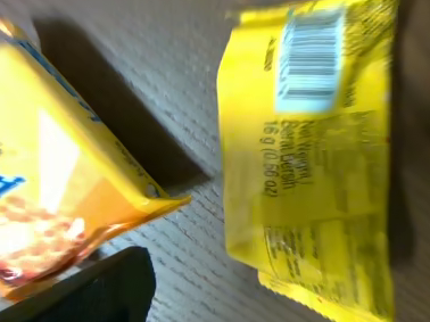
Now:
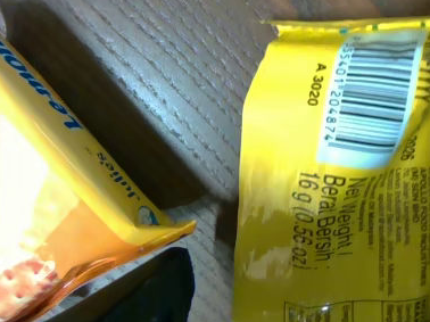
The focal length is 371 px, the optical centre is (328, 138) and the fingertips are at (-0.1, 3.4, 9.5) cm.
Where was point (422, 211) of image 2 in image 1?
[365, 145]
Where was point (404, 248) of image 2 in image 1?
[354, 175]
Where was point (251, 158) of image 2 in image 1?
[226, 116]
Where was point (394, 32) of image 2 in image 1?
[323, 8]
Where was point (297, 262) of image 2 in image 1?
[270, 192]
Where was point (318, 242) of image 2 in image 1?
[284, 174]
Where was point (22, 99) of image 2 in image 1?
[58, 99]
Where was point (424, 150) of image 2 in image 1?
[361, 98]
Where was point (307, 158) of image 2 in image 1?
[268, 111]
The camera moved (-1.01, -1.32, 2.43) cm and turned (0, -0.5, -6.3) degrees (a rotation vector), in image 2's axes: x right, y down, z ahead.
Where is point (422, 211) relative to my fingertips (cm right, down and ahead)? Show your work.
Match in image 1: (365, 145)
Lens distortion: small
With the camera's turn undone = (365, 145) rotated by (0, 0.5, 6.3) degrees = (367, 149)
Parallax in y = 149 - 211 = -62 px
Pixels from centre = 149 - 138 = 11 px
Depth = (focal length * move down - pixels from centre * move ahead) / parallax = (371 * (-1.32) - 11 * 2.43) / (-62) = (-489.72 - 26.73) / (-62) = -516.45 / (-62) = 8.3 cm
Right of the camera = (x - centre x) * depth / focal length = (422 - 328) * 8.3 / 371 = 2.1 cm
Down from the camera = (y - centre y) * depth / focal length = (211 - 138) * 8.3 / 371 = 1.6 cm
From the fingertips = (right, down, depth) - fingertips = (2.1, 1.6, 8.3) - (-0.1, 3.4, 9.5) = (2.2, -1.8, -1.2) cm
Between the fingers? no
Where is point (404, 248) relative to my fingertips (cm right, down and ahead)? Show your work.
Match in image 1: (354, 175)
Lens distortion: small
With the camera's turn undone = (354, 175) rotated by (0, 0.5, 6.3) degrees = (353, 178)
Parallax in y = 178 - 248 = -70 px
Pixels from centre = 178 - 138 = 40 px
Depth = (focal length * move down - pixels from centre * move ahead) / parallax = (371 * (-1.32) - 40 * 2.43) / (-70) = (-489.72 - 97.2) / (-70) = -586.92 / (-70) = 8.4 cm
Right of the camera = (x - centre x) * depth / focal length = (404 - 328) * 8.4 / 371 = 1.7 cm
Down from the camera = (y - centre y) * depth / focal length = (248 - 138) * 8.4 / 371 = 2.5 cm
From the fingertips = (right, down, depth) - fingertips = (1.7, 2.5, 8.4) - (-0.1, 3.4, 9.5) = (1.8, -0.9, -1.1) cm
Between the fingers? maybe
